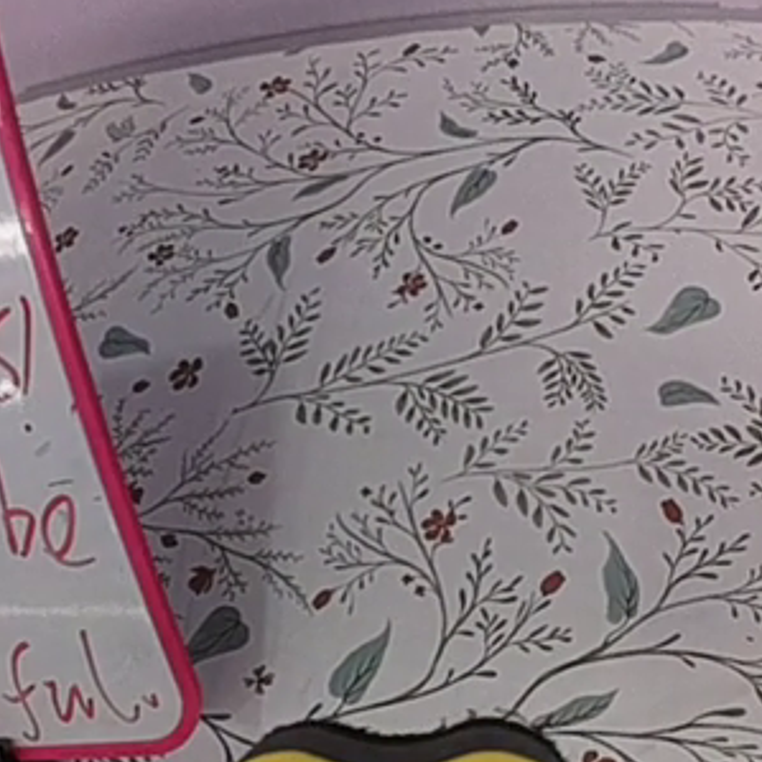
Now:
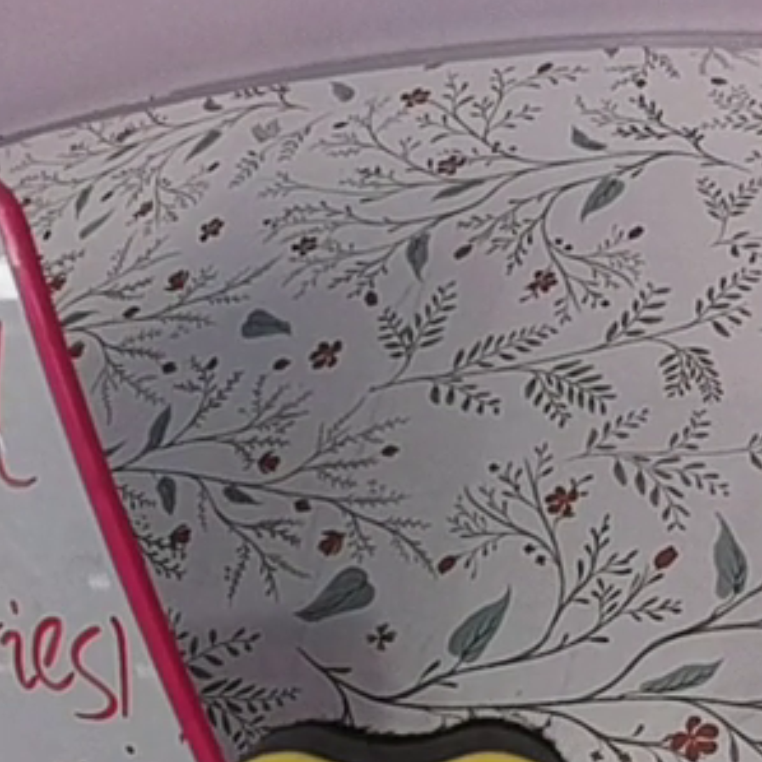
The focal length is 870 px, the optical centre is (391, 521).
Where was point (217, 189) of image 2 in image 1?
[71, 195]
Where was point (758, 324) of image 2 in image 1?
[642, 324]
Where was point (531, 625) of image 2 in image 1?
[414, 661]
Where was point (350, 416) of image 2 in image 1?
[214, 441]
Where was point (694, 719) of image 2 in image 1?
[591, 754]
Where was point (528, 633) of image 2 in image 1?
[412, 670]
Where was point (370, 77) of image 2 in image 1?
[228, 67]
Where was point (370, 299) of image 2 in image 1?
[231, 311]
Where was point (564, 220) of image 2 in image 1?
[433, 216]
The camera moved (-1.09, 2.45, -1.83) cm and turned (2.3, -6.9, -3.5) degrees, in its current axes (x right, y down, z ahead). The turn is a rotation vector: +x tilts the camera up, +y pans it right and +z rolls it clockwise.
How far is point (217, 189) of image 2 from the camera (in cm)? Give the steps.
Same point in image 1: (71, 195)
Lens distortion: too large to triangulate
Estimated depth ≈ 50.2 cm
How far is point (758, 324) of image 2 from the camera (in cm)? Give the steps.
Same point in image 1: (642, 324)
Lens distortion: too large to triangulate
Estimated depth ≈ 33.6 cm
